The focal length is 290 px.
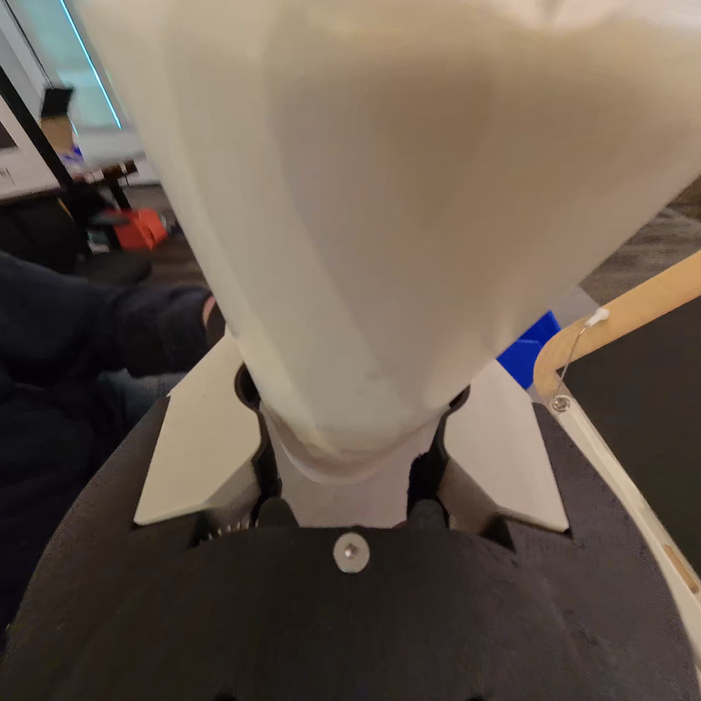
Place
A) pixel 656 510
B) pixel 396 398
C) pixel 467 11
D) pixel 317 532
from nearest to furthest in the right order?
pixel 467 11
pixel 317 532
pixel 396 398
pixel 656 510

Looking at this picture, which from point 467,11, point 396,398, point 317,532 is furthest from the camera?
point 396,398

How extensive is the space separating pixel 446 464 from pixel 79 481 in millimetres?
446

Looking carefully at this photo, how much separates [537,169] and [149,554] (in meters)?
0.087

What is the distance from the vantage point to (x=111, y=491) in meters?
0.062

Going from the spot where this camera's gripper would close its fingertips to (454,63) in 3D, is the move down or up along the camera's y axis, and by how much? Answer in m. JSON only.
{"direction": "up", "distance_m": 0.017}

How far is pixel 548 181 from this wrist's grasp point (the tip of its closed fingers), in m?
0.116

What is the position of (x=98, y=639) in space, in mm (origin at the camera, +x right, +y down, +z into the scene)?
(-35, 41, 41)

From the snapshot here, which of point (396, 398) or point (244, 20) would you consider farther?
point (396, 398)

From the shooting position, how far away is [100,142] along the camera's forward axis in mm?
4291

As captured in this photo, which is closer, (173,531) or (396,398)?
(173,531)

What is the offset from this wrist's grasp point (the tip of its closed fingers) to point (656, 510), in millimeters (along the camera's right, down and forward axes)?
(165, 102, 7)

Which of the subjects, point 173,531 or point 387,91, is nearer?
point 387,91

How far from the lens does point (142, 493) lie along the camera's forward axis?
0.062m

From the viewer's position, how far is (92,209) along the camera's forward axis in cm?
252.3

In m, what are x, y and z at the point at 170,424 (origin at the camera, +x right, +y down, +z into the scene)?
(-0.047, 0.019, 0.077)

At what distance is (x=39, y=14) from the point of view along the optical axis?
3584mm

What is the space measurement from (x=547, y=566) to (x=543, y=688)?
1.8 cm

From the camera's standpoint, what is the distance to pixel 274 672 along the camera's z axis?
3.8 cm

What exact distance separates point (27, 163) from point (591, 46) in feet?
2.991

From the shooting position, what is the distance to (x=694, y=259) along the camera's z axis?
211 millimetres

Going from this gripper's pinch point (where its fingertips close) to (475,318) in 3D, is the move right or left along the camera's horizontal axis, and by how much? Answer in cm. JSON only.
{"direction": "right", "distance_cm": 2.4}

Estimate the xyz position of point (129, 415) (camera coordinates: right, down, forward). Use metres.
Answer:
(-0.367, 0.108, 0.488)

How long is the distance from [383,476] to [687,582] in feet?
0.836

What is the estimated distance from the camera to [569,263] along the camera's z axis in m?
0.050

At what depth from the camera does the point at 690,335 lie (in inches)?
7.34

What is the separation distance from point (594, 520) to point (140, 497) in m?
0.092
